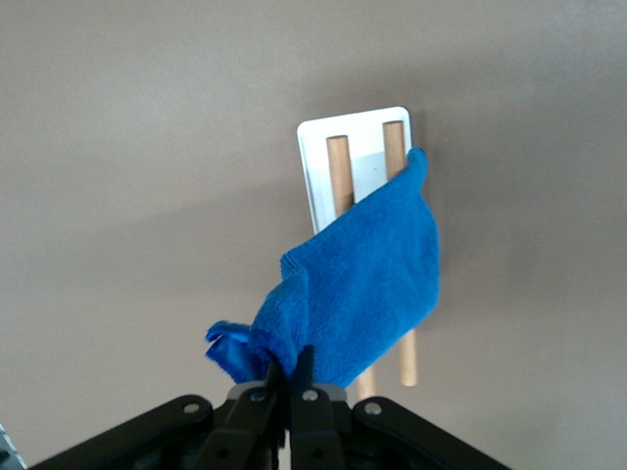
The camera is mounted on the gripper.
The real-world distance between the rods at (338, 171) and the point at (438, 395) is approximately 36.9 centimeters.
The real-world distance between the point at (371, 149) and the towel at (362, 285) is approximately 19.3 centimeters.
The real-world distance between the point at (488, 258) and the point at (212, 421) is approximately 37.6 centimeters.
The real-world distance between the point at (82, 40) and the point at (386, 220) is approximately 33.1 centimeters.
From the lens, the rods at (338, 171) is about 24.9 centimeters away.
